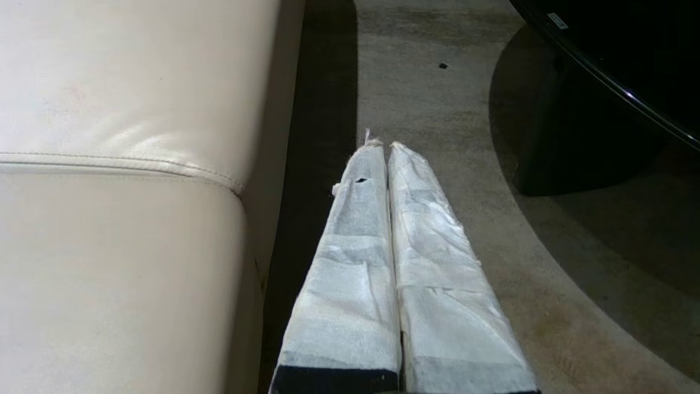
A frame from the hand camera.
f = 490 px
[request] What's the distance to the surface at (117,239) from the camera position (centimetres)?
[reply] 32.8 centimetres
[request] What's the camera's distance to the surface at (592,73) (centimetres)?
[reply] 45.9 centimetres
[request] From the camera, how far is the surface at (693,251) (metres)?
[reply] 0.859 metres
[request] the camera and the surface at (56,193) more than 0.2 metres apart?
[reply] yes
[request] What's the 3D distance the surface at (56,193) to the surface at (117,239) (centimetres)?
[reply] 6.7 centimetres
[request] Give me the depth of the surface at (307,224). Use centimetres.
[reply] 84.2 centimetres
